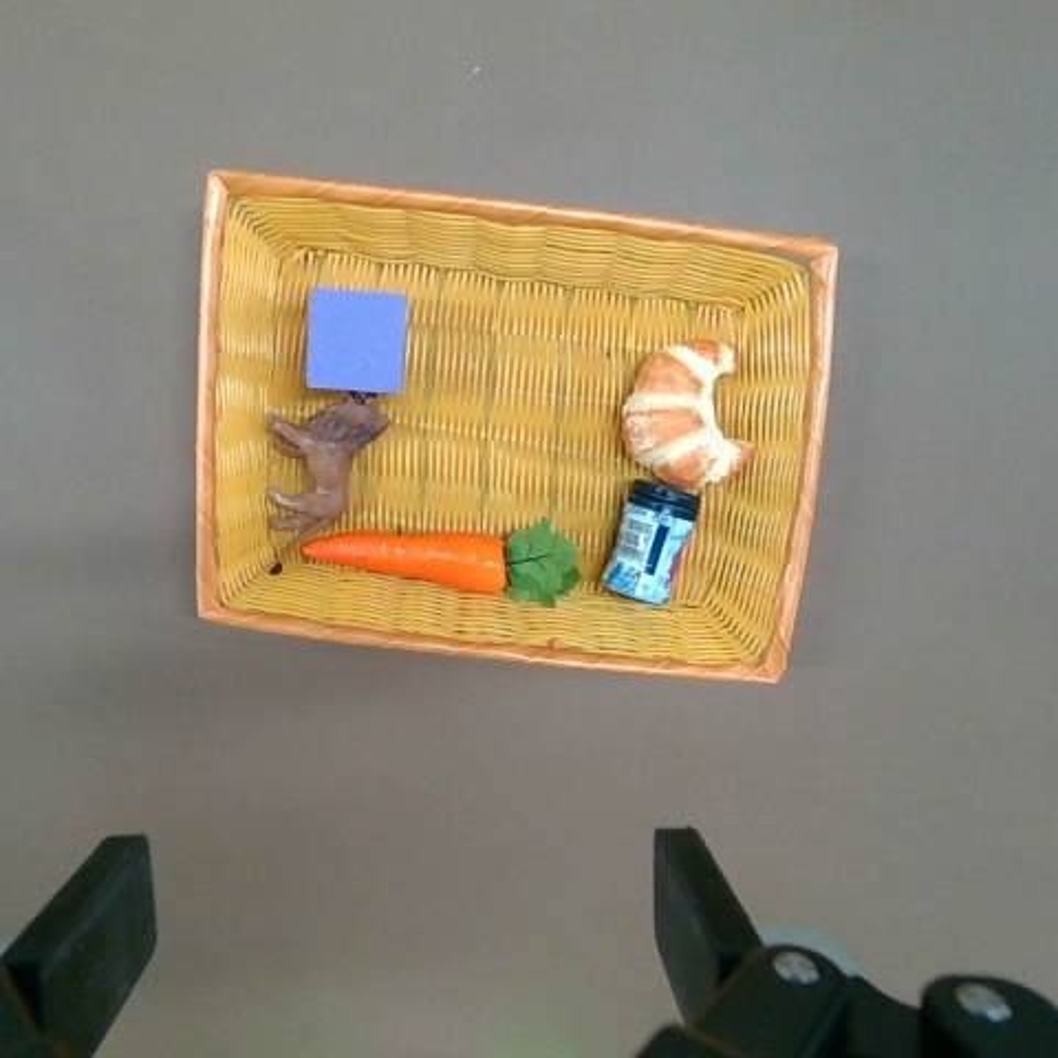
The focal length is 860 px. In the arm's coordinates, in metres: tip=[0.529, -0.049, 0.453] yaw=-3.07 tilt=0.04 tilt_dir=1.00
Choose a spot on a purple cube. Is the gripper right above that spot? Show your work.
Purple cube: at (358, 329)
Where the gripper would land: (455, 526)
Gap right in the image: about -0.057 m
Gap up in the image: about 0.130 m
Image right, in the arm's axes = (cos(yaw), sin(yaw)) = (cos(-3.07), sin(-3.07)) = (-0.997, -0.072)
Image up, in the arm's axes = (-sin(yaw), cos(yaw)) = (0.072, -0.997)
Move = gap right * image right + gap up * image up = -0.057 * (-0.997, -0.072) + 0.130 * (0.072, -0.997) = (0.066, -0.126) m
Target = tip + move = (0.529, -0.049) + (0.066, -0.126) = (0.595, -0.175) m
Distance to move = sqrt(0.066^2 + (-0.126)^2) = 0.142 m
Lined up (within 0.02 m)? 0.142 >= 0.02, so no
